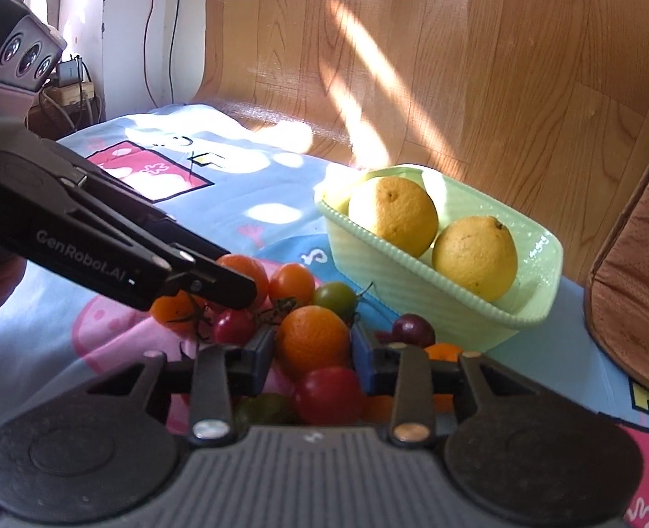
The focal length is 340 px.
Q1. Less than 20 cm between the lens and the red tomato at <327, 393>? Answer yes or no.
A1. Yes

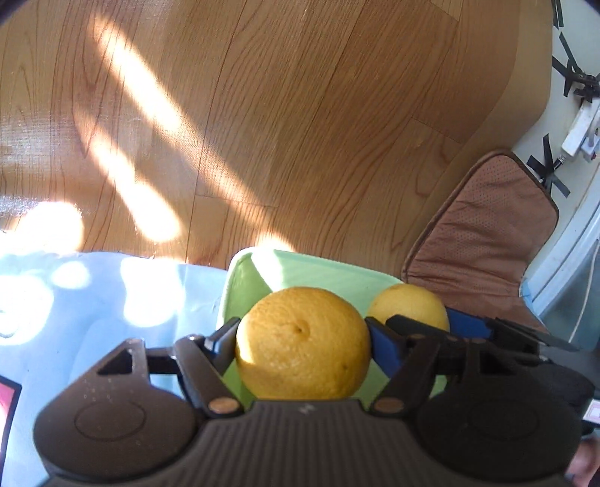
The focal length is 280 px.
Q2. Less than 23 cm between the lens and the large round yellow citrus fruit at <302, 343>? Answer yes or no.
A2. Yes

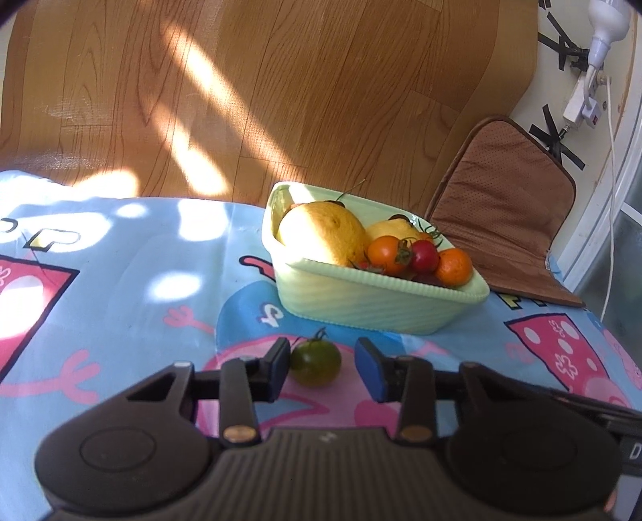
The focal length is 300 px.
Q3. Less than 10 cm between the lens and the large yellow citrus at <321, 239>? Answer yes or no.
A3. No

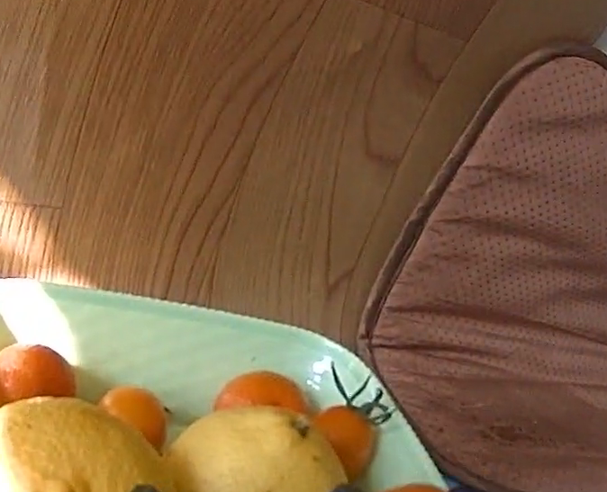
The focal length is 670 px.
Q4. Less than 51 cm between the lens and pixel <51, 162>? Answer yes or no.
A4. Yes

